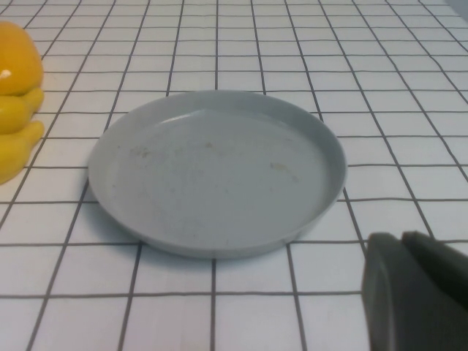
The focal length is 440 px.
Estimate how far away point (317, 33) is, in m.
0.570
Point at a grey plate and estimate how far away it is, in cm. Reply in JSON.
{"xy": [219, 172], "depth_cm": 35.5}
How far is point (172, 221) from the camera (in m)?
0.313
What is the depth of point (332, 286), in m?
0.276
